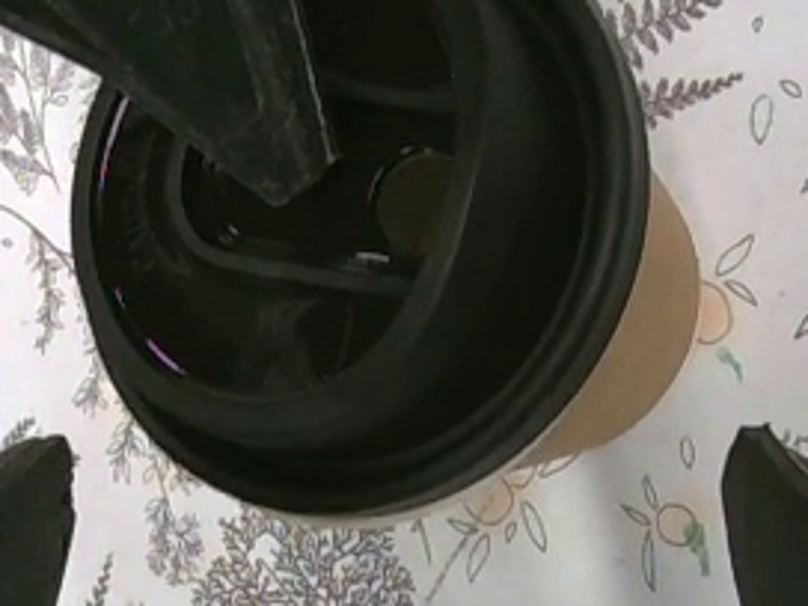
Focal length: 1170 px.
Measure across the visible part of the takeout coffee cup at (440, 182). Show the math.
Real size ≈ 7.9 cm
Edge pixels: (90, 308), (641, 111)
Apparent size = √((641 - 90)² + (308 - 111)²) = 585 px
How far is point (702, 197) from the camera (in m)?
0.241
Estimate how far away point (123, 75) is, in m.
0.144
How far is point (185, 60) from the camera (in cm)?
13.6
